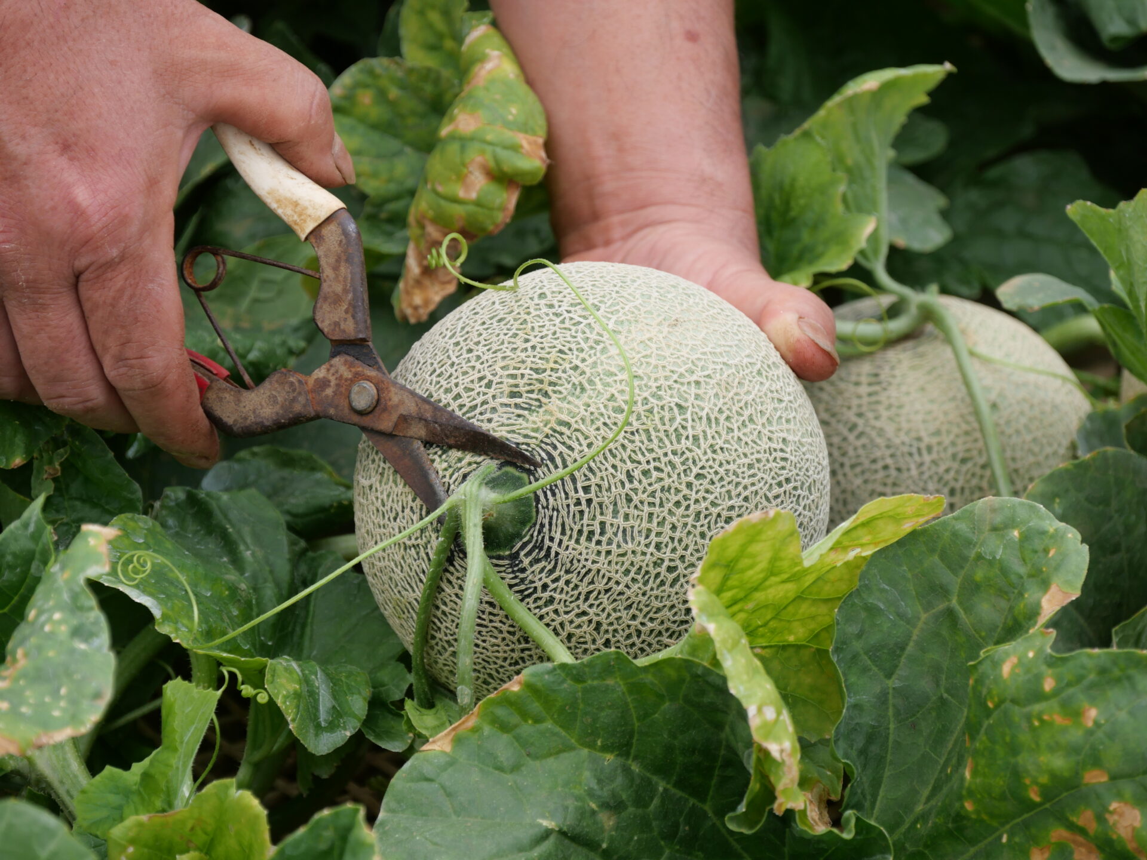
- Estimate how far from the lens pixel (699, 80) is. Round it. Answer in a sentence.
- In camera coordinates, pixel (699, 80) has a depth of 59 cm.
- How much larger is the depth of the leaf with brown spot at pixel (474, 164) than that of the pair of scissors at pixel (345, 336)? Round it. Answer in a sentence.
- From the camera, the leaf with brown spot at pixel (474, 164) is more distant than the pair of scissors at pixel (345, 336) by 8 cm.
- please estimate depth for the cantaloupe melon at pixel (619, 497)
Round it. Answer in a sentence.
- From where the picture was taken, the cantaloupe melon at pixel (619, 497) is about 45 cm away.
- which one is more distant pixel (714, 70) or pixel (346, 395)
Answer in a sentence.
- Comparing how far pixel (714, 70) and pixel (346, 395) are from the camera, the farther is pixel (714, 70).
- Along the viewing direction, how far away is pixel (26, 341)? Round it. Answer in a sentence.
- The picture puts pixel (26, 341) at a depth of 46 cm.
